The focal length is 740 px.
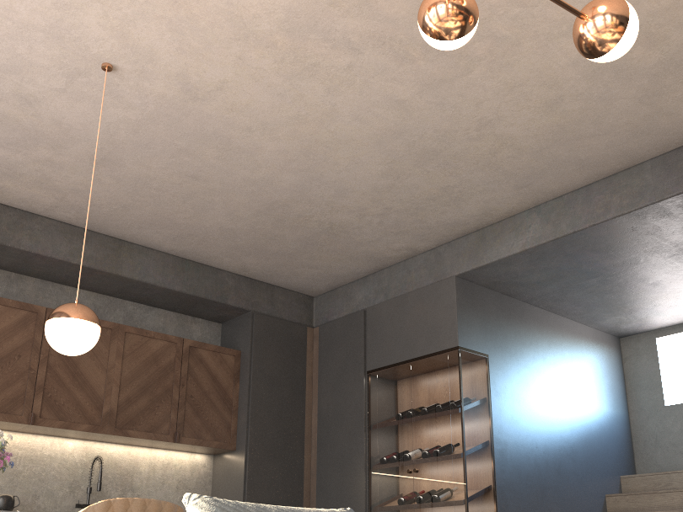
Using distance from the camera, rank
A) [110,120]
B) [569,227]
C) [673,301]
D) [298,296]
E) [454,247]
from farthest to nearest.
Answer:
[298,296]
[673,301]
[454,247]
[569,227]
[110,120]

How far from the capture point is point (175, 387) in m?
5.91

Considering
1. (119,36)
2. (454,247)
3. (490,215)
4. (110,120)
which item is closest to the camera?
(119,36)

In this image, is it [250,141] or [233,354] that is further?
[233,354]

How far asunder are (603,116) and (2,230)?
4.03 meters

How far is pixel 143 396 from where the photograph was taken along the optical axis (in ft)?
18.7

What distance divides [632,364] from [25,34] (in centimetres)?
579

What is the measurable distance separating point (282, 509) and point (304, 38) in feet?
8.36

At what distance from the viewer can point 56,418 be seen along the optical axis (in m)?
5.22

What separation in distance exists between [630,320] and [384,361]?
2.34 meters

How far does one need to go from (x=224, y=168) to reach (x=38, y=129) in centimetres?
112

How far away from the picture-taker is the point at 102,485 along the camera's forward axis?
562cm

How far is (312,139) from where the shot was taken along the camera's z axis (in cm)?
453

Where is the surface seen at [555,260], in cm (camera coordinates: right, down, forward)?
(155, 4, 543)

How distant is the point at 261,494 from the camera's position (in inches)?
234

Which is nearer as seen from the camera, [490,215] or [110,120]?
[110,120]

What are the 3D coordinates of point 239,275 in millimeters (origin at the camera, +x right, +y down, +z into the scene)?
(-888, 176, 6507)

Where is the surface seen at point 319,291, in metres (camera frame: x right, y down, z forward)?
(-0.21, 0.33, 6.89)

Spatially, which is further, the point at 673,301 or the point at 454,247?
the point at 673,301

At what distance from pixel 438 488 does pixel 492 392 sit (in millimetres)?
842

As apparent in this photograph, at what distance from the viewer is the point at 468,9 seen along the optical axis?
2.33m

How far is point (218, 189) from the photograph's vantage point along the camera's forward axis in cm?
511

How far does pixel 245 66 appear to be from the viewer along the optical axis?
3.91 metres
